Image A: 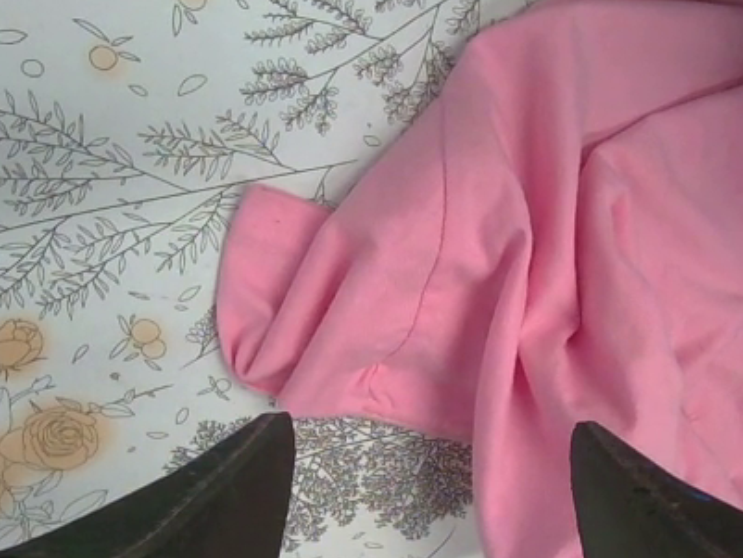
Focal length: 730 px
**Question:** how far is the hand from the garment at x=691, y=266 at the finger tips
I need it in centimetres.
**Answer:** Close to 25.0 centimetres.

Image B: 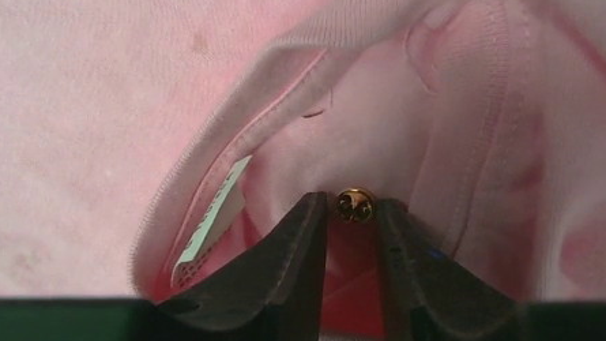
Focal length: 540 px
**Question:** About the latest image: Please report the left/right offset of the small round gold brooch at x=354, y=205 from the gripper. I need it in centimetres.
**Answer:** Should be 0.1 centimetres to the right.

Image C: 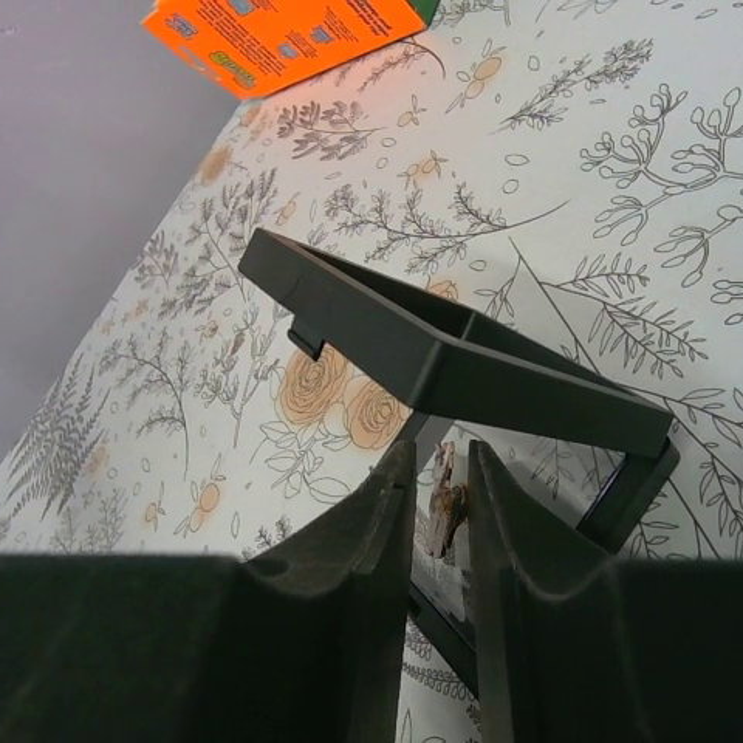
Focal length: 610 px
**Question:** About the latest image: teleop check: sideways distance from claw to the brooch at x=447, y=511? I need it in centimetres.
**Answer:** That's 0.2 centimetres to the right.

